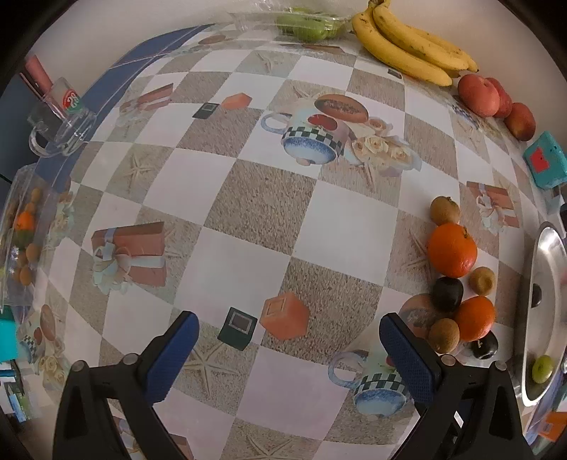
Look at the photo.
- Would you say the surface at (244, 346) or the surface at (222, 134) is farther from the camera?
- the surface at (222, 134)
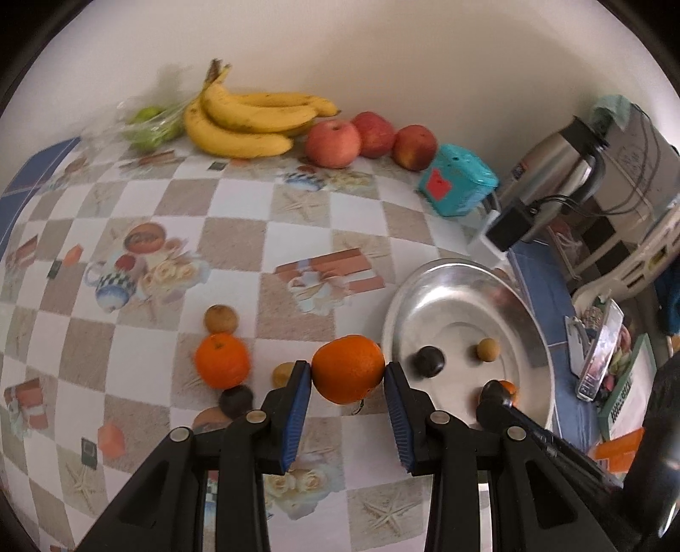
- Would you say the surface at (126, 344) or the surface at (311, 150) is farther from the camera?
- the surface at (311, 150)
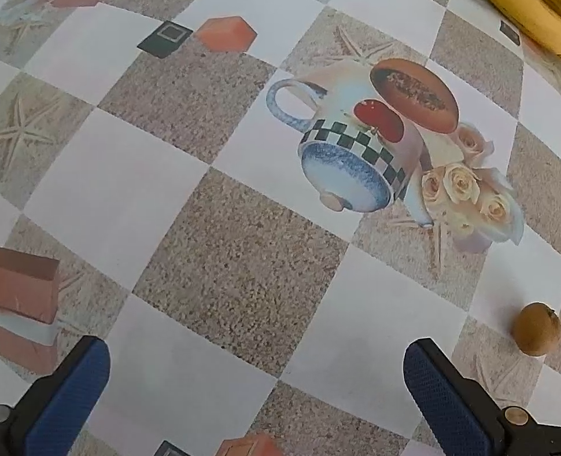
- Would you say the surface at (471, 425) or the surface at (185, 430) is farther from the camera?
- the surface at (185, 430)
